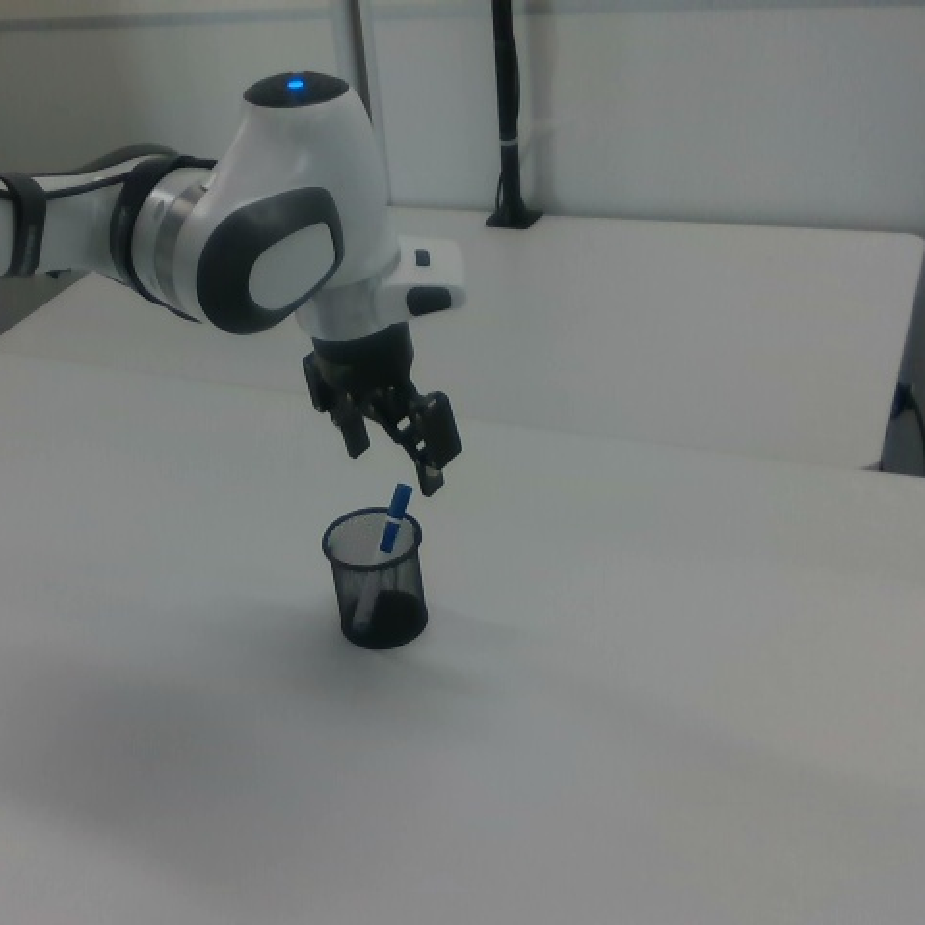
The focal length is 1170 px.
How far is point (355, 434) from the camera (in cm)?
100.2
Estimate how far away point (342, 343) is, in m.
0.864
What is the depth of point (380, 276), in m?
0.824
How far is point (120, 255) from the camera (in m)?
0.788
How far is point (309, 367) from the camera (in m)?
0.959
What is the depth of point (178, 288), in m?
0.750
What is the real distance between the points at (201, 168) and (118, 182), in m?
0.057
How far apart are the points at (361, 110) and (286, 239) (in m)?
0.109
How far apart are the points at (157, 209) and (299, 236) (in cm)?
9.6
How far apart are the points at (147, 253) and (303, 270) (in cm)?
10.3
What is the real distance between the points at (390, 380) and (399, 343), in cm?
2.9
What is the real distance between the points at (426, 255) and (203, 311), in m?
0.190
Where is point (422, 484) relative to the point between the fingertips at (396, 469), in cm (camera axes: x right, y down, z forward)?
2.0, 1.2, -4.3
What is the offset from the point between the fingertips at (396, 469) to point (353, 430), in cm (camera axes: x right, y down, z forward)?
-3.6, -3.3, 0.8
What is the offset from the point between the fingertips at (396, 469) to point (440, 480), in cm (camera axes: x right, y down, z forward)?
3.4, 0.9, -4.0
